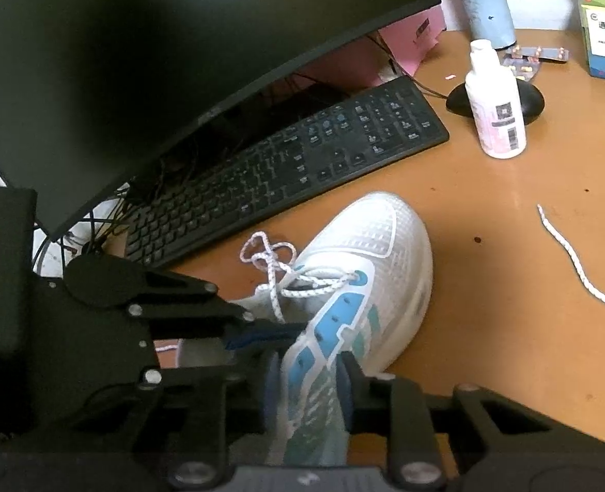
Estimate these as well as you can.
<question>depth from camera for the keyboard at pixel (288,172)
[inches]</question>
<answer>16.6 in</answer>
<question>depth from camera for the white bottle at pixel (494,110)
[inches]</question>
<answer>10.9 in</answer>
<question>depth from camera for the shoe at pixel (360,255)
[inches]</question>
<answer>9.5 in</answer>
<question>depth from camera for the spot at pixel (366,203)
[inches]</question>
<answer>11.1 in</answer>
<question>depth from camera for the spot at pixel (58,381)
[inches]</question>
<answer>4.9 in</answer>
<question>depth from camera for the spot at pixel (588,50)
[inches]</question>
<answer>11.5 in</answer>
